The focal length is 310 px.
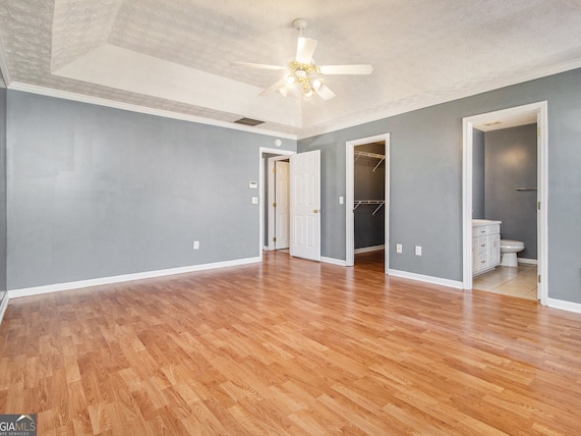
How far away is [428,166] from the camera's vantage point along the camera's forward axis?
428 centimetres

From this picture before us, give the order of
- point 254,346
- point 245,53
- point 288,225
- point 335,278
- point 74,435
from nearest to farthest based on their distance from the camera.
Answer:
point 74,435, point 254,346, point 245,53, point 335,278, point 288,225

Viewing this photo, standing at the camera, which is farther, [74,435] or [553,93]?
[553,93]

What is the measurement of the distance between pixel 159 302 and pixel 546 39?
15.4 feet

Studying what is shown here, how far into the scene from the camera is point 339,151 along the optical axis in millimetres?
5556

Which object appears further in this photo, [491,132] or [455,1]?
[491,132]

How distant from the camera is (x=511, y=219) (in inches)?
223

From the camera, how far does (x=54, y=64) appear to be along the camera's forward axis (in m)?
3.31

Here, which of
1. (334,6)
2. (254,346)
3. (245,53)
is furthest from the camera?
(245,53)

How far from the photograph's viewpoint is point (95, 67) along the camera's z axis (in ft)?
12.0

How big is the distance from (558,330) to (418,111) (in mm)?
3057

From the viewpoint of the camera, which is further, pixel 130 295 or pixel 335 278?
pixel 335 278

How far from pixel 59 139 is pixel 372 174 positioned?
5787mm

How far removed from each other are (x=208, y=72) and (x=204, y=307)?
3.16 m

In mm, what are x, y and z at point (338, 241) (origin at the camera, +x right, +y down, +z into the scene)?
(874, 433, 5642)

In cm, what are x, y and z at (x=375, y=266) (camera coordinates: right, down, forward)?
(149, 84, 539)

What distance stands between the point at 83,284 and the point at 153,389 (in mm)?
2942

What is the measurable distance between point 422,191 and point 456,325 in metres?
2.14

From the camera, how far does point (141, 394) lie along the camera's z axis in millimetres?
1785

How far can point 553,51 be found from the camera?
289 centimetres

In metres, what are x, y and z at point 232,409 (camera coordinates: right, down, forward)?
(-0.31, 1.01, 1.66)

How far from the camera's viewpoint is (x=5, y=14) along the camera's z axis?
2463 mm

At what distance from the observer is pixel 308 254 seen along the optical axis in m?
6.10
